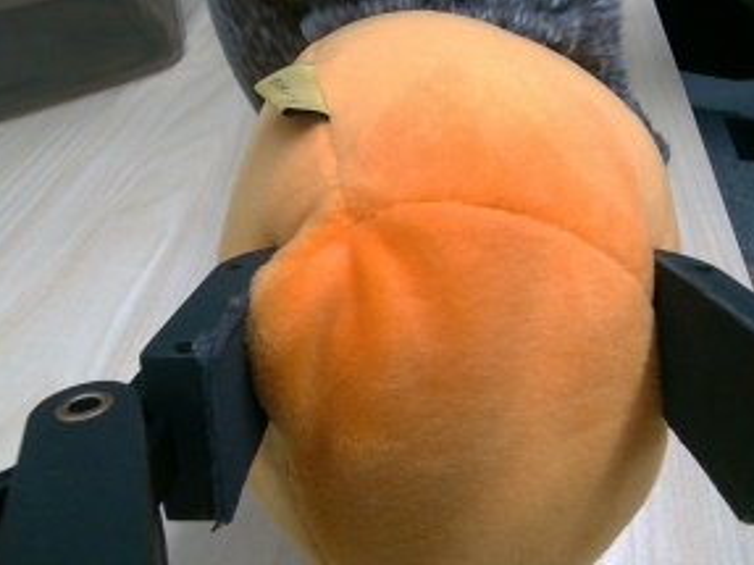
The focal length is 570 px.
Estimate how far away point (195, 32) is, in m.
0.334
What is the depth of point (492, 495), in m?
0.076
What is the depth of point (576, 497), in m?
0.081
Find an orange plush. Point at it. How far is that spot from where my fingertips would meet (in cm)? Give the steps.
Where the fingertips would meet: pixel (458, 287), depth ~ 11.4 cm
Orange plush: pixel (461, 206), depth ~ 7.9 cm
Forward = object depth - fingertip depth = 7.9 - 11.4 = -3.5 cm
Right of the fingertips ~ -0.3 cm
Down from the fingertips ~ -1.3 cm
Straight-line distance = sqrt(forward**2 + right**2 + down**2) = sqrt((-3.5)**2 + (-0.3)**2 + (-1.3)**2) = 3.7 cm
